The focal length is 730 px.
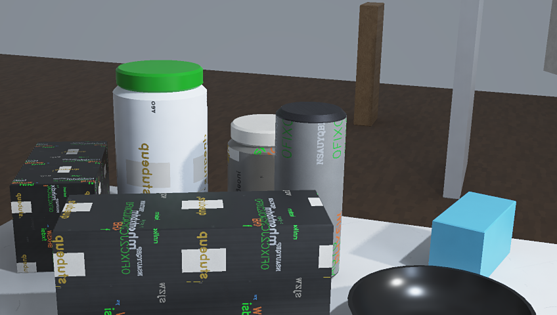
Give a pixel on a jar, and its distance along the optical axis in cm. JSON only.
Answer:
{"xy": [160, 127], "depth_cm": 57.1}

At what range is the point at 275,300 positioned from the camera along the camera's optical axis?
17.25 inches

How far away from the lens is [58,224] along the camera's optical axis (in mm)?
420

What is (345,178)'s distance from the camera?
297.1 centimetres

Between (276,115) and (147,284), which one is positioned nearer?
(147,284)

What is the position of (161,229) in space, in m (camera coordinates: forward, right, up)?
(0.417, -0.067, -0.041)

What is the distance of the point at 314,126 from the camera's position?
1.700 feet

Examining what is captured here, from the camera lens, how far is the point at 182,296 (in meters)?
0.43

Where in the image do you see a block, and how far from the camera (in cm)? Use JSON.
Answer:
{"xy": [473, 233], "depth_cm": 54.7}

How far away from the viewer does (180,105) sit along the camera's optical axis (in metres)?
0.57

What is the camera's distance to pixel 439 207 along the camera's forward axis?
267.2cm

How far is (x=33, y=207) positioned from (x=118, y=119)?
0.10 meters

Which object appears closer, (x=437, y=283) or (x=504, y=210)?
(x=437, y=283)

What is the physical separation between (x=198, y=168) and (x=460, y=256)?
22.1 centimetres

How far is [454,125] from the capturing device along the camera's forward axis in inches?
105.66

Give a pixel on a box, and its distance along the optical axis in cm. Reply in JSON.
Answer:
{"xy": [50, 194], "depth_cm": 55.2}

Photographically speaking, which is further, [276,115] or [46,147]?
[46,147]

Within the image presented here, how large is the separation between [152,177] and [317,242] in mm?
200

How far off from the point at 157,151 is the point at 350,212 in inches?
81.62

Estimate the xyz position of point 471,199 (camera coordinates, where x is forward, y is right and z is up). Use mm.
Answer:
(608, 162, -36)
